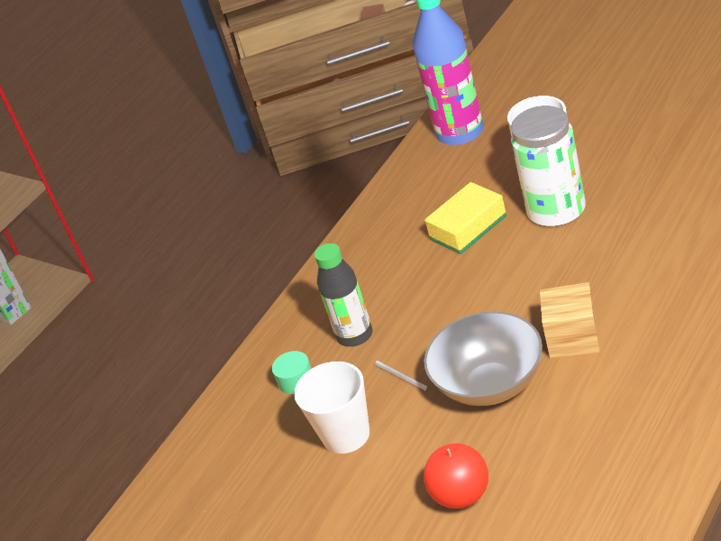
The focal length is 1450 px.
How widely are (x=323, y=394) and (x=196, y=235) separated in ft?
5.909

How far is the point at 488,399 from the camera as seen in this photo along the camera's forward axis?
156.5 centimetres

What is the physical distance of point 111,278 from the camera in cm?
333.6

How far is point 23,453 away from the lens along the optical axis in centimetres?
296.4

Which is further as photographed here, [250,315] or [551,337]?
[250,315]

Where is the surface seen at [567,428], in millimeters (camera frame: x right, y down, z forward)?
(223, 171, 1559)

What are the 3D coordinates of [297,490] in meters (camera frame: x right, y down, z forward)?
(-0.069, 0.241, 1.585)

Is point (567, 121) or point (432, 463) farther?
point (567, 121)

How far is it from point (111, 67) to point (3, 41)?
474 mm

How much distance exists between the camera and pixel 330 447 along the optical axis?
160.8 cm

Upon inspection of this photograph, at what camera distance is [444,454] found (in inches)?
58.61

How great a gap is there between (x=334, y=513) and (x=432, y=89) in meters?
0.650

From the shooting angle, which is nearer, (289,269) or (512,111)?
(512,111)

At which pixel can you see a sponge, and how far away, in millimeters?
(465, 217), 1812 millimeters

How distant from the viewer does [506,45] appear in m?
2.148

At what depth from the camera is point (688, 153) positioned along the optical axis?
73.14 inches

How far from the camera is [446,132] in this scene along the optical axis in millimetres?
1982

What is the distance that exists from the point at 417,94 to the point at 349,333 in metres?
1.683
